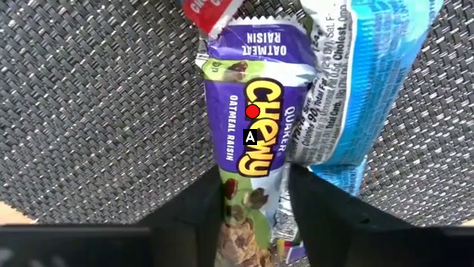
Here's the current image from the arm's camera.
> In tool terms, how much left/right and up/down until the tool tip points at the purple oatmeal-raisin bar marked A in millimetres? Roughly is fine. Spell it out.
left by six millimetres; up by thirty-seven millimetres
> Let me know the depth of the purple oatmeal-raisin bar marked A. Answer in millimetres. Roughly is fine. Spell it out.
seventy-four millimetres
